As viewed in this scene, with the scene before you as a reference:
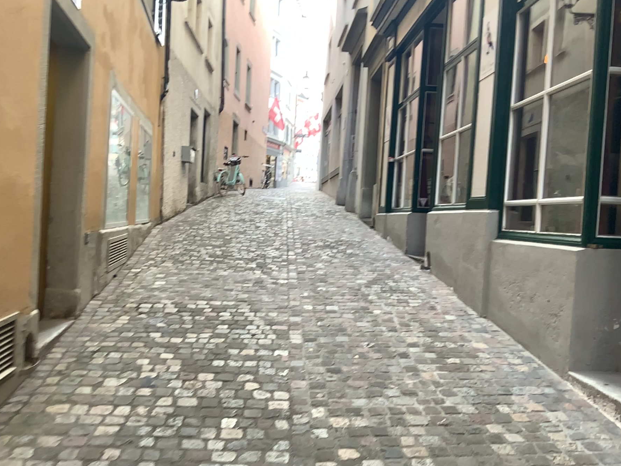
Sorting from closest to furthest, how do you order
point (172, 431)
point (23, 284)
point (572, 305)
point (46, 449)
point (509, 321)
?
1. point (46, 449)
2. point (172, 431)
3. point (23, 284)
4. point (572, 305)
5. point (509, 321)

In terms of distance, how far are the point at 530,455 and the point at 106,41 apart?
425 cm

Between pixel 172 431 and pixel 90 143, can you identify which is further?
pixel 90 143

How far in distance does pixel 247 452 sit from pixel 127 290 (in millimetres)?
2960

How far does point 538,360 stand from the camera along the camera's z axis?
3.49m

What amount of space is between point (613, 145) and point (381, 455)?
233 centimetres

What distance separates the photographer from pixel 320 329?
4024mm

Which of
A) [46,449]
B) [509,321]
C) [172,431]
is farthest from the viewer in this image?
[509,321]

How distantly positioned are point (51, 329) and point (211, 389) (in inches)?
59.8

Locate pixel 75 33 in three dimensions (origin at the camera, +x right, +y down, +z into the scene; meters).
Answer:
(-1.60, -1.35, 3.78)

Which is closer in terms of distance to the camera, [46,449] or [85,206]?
[46,449]

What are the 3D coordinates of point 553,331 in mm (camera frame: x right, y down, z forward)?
(1461, 594, 3359)

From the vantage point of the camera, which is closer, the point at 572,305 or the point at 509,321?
the point at 572,305

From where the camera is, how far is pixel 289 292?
16.3 feet

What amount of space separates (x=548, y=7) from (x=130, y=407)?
3.89 m

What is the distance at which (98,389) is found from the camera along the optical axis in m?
2.90

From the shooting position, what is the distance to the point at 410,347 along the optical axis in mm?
3696

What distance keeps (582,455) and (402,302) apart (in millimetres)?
2380

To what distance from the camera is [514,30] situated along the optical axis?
14.1ft

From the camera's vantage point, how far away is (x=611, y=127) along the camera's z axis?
3.33m

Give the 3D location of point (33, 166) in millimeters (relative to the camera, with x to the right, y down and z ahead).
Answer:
(-1397, -332, 2810)

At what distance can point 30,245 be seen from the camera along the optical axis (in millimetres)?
2907

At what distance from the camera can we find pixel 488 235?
4.41 meters
